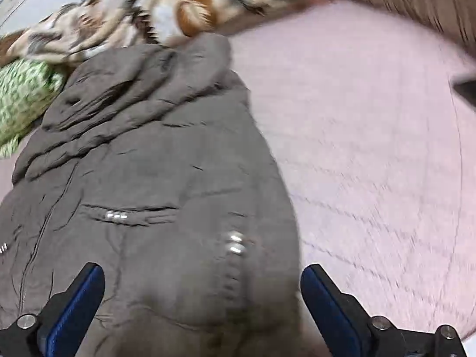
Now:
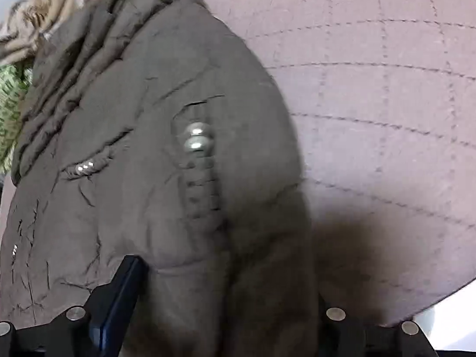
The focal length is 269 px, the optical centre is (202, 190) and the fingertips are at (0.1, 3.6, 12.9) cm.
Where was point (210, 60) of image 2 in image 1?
[253, 179]
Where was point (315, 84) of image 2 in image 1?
[319, 222]
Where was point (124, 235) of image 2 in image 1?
[151, 291]
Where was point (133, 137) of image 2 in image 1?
[176, 216]
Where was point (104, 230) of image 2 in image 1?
[128, 279]
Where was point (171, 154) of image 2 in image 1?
[211, 247]
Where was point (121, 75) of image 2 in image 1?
[167, 146]
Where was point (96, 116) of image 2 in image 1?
[131, 171]
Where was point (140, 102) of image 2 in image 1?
[186, 187]
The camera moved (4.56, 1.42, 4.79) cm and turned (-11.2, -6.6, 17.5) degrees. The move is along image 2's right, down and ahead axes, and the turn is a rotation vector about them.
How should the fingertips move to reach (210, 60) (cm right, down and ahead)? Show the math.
Match in image 1: (253, 179)
Lens distortion: significant, but it mostly cancels in the depth
With the camera's turn undone = (253, 179) rotated by (11.2, 6.6, -17.5) degrees = (273, 104)
Parallax in x = 273 - 210 = 63 px
Pixels from centre = 273 - 202 = 71 px
Depth = (focal length * move right - pixels from centre * move ahead) / parallax = (269 * 4.56 - 71 * 4.79) / 63 = (1226.64 - 340.09) / 63 = 886.55 / 63 = 14.1 cm
Right of the camera: about 0.4 cm
Down from the camera: about -7.5 cm
From the fingertips = (right, down, depth) - fingertips = (0.4, -7.5, 14.1) - (0.1, 3.6, 12.9) = (0.3, -11.1, 1.2) cm
Between the fingers? no
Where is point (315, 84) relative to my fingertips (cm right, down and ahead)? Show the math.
Match in image 1: (319, 222)
Lens distortion: too large to triangulate
Depth by eye: about 12.6 cm
Right of the camera: about 6.0 cm
Down from the camera: about -5.7 cm
From the fingertips = (right, down, depth) - fingertips = (6.0, -5.7, 12.6) - (0.1, 3.6, 12.9) = (5.9, -9.3, -0.3) cm
Between the fingers? no
